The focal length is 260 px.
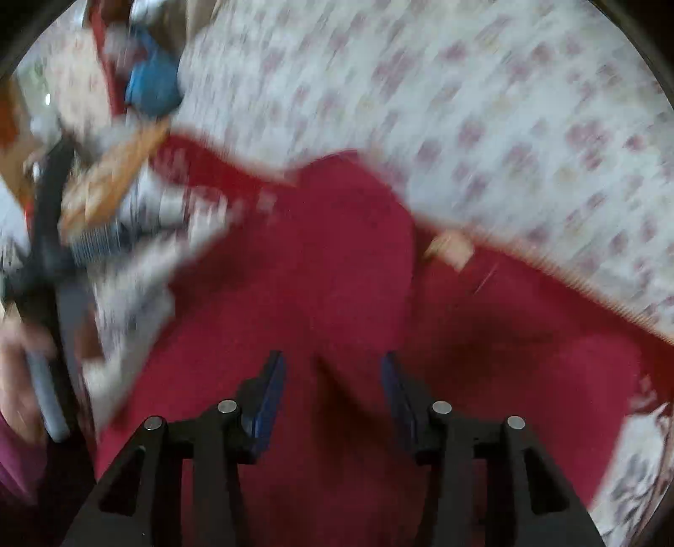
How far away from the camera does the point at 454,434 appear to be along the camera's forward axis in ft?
0.205

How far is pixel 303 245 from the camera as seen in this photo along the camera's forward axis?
255mm

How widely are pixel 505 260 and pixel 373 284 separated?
0.533ft

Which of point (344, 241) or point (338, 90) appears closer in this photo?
point (344, 241)

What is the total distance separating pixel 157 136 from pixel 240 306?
0.494 metres

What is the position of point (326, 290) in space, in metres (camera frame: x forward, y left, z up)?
(0.217, 0.005, -0.001)

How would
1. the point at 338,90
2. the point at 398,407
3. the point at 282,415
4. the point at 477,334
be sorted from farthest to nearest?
the point at 338,90
the point at 477,334
the point at 282,415
the point at 398,407

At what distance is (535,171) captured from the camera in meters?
0.193

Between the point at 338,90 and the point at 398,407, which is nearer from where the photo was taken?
the point at 398,407

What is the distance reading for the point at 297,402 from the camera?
161 millimetres

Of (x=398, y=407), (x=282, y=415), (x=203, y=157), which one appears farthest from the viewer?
(x=203, y=157)

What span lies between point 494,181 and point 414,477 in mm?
288

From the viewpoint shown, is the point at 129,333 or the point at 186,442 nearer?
the point at 186,442

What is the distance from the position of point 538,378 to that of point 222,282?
11.38 inches

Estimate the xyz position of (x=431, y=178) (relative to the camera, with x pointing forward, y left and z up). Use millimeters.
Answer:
(272, -118, 133)

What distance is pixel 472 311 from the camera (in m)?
0.191

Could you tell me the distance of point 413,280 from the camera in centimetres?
22.1

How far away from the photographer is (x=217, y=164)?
0.419 m

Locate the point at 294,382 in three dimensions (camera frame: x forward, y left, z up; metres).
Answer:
(0.170, 0.027, -0.064)

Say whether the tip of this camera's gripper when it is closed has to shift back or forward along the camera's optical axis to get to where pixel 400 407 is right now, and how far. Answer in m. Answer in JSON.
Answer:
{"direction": "back", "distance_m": 0.043}

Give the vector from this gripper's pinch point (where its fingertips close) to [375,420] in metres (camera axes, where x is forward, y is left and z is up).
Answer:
(0.017, -0.026, -0.045)

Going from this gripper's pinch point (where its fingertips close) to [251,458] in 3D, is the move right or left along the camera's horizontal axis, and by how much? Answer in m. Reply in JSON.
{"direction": "left", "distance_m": 0.026}

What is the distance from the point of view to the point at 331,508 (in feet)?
0.373

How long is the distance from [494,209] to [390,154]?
0.144 m

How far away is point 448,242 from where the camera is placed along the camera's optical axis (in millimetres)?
244

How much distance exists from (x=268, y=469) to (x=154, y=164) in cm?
53.4

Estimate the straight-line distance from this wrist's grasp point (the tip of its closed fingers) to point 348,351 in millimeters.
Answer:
53
